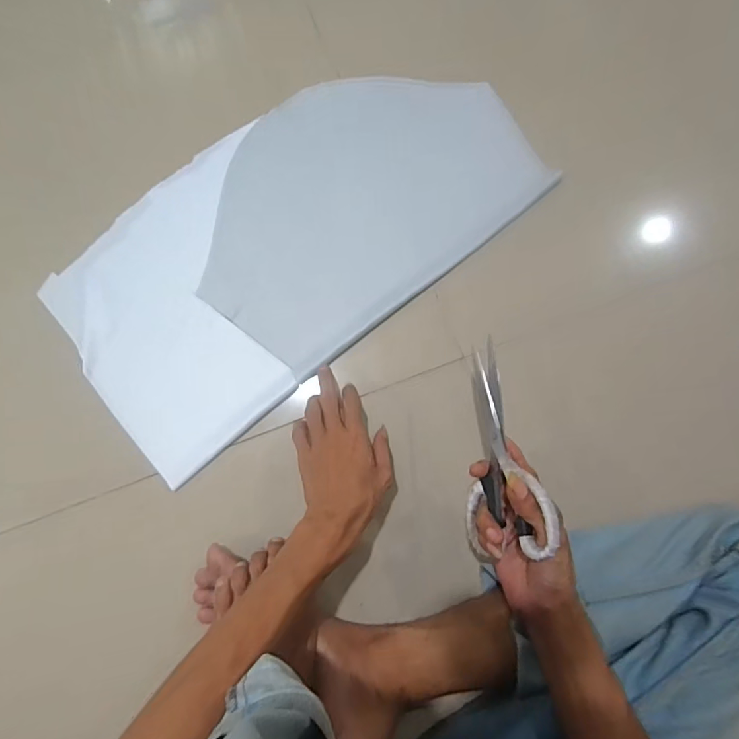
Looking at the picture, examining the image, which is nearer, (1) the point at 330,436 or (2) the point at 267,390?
(1) the point at 330,436

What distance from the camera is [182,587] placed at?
495 millimetres

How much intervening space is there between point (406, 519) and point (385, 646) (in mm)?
121

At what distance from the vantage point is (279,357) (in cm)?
54.2

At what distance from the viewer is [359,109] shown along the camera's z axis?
60.6 cm

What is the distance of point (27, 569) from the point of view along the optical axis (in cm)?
48.6

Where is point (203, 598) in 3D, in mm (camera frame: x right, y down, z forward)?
(-167, 231, 469)

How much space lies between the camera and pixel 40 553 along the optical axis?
1.605 ft

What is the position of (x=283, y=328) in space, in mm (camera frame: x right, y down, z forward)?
(-102, -49, 556)

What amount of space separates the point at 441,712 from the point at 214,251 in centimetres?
56.2

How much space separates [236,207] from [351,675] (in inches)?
20.84

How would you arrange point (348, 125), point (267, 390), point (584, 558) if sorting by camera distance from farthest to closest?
point (348, 125) → point (267, 390) → point (584, 558)

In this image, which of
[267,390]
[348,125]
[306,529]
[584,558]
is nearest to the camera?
[306,529]

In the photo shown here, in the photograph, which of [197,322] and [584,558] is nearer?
[584,558]

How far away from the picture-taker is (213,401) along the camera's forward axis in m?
0.533

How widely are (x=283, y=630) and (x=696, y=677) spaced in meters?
0.335

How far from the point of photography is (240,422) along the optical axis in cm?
53.0

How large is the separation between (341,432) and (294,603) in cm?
15.9

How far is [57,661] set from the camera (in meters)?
0.470

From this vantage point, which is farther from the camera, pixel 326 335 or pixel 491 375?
pixel 326 335

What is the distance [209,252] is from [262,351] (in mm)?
143

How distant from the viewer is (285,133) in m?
0.606

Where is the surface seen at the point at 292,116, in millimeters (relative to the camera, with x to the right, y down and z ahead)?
(-101, -332, 610)
